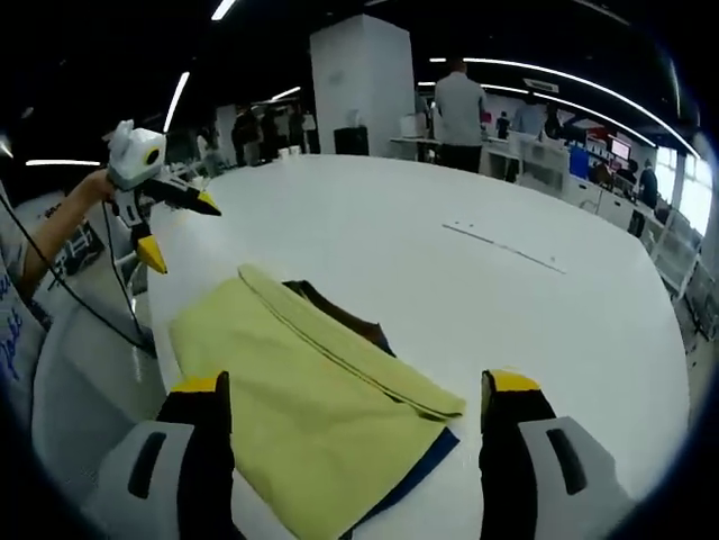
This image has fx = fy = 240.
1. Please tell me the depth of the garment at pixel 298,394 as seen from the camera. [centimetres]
Around 20.1 cm.
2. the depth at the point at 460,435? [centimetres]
Around 15.9 cm.
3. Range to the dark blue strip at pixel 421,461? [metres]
Roughly 0.141 m from the viewpoint.
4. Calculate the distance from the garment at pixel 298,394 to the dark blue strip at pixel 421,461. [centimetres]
Just about 12.9 cm.
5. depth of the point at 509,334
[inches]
It's roughly 9.6 in from the lens.
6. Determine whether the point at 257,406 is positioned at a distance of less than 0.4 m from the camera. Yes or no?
Yes.
